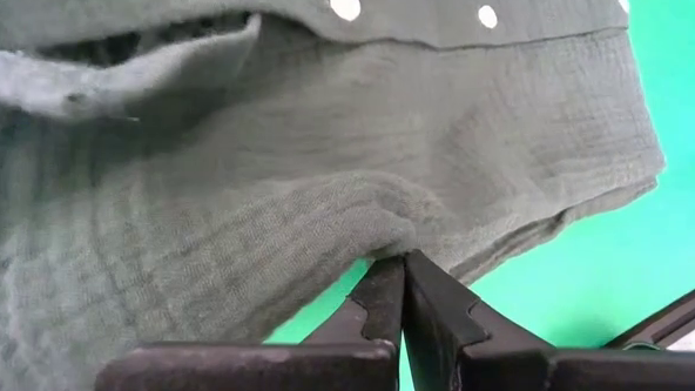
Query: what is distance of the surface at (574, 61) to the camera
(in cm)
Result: 19.1 cm
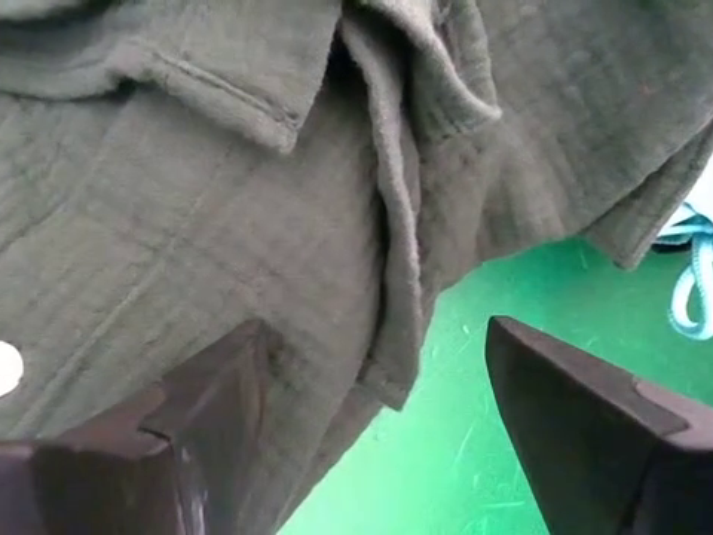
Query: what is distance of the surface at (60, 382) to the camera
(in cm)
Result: 9.5 cm
